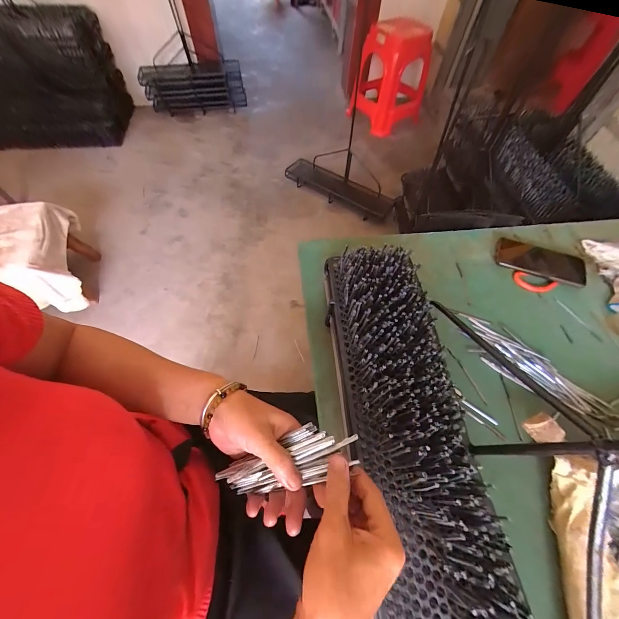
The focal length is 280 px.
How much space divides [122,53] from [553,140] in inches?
105.16

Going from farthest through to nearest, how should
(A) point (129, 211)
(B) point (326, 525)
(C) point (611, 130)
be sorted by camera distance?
(A) point (129, 211), (C) point (611, 130), (B) point (326, 525)

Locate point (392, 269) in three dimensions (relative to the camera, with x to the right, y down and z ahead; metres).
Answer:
(0.123, -0.059, 0.410)

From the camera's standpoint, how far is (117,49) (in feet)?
6.415

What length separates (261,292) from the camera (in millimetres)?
1288

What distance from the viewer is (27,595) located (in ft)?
0.516

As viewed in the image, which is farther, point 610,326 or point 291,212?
point 291,212

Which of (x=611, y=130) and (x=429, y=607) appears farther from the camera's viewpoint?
(x=611, y=130)

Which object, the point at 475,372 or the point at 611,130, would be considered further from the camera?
the point at 611,130

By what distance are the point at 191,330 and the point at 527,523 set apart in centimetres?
115.4

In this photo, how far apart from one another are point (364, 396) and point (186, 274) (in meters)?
1.171

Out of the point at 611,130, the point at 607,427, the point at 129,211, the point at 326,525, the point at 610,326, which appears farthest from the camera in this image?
the point at 129,211

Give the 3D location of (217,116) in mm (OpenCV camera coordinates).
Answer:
(-618, -1293, 1860)

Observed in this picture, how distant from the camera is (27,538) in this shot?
6.50 inches

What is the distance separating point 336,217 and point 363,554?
58.13 inches

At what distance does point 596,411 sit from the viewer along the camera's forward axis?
0.438m

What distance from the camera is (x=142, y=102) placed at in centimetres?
194.4

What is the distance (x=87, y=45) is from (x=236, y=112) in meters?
0.868

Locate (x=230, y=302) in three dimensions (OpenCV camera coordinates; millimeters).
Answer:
(-356, -32, 1256)

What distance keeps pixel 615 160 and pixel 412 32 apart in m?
1.319

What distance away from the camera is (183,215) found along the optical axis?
5.104 ft

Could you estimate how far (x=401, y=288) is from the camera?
0.390 metres

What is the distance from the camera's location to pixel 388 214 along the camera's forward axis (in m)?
1.479
